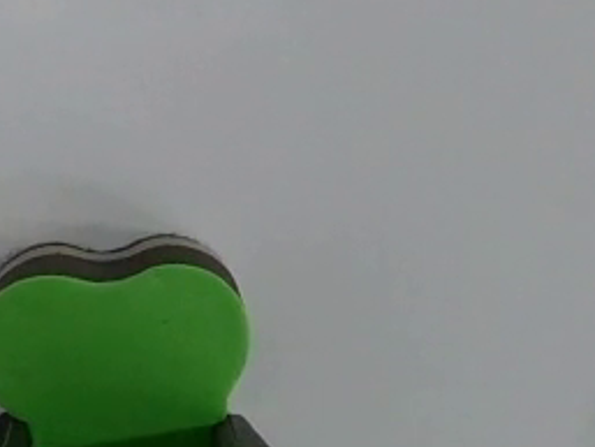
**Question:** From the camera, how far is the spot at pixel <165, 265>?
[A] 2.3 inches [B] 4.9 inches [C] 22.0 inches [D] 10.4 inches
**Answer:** B

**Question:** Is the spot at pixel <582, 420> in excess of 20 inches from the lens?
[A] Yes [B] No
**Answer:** B

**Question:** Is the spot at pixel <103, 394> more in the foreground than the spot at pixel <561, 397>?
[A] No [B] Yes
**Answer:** B

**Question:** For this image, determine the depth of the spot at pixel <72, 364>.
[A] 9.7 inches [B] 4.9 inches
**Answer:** B

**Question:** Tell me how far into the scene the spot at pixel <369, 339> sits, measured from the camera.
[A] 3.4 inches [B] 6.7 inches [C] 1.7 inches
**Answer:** B

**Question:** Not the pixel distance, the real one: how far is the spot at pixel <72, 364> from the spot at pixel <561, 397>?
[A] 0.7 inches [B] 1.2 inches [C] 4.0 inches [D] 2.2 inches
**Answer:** C

